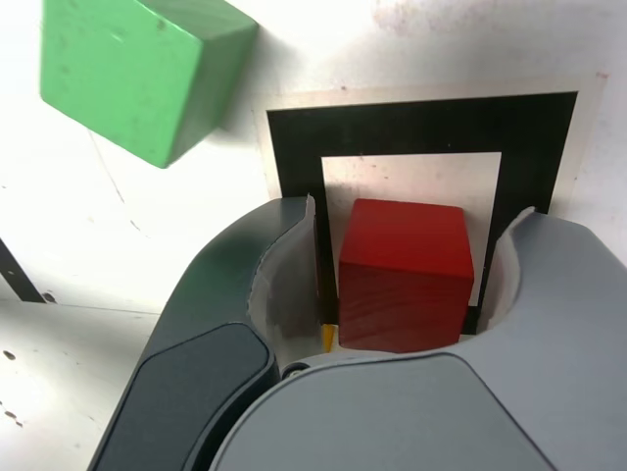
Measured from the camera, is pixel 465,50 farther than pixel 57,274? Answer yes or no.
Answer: No.
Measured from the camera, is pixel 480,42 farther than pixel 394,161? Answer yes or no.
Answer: No.
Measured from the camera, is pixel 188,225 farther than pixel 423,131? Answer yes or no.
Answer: Yes.
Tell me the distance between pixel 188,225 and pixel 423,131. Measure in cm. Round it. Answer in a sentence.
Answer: A straight line from pixel 188,225 to pixel 423,131 would be 11 cm long.
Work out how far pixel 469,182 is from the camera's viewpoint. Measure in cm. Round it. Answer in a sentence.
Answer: Pixel 469,182 sits 13 cm from the camera.
